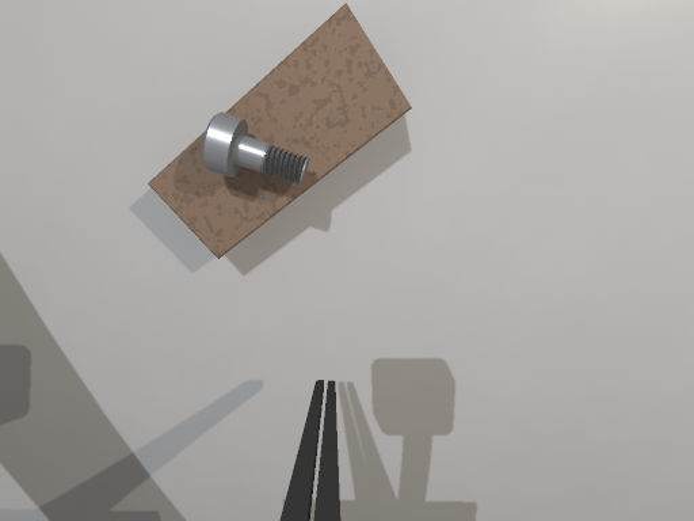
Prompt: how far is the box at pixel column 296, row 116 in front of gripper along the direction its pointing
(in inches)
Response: 0.7 inches

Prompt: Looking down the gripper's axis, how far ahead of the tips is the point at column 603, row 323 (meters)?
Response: 0.039 meters

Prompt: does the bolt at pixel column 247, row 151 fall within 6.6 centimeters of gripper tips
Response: no

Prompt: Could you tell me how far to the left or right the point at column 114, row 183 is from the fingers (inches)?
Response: 3.6 inches to the left

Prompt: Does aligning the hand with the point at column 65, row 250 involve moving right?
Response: no

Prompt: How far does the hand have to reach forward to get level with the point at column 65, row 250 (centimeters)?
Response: 3.9 centimeters

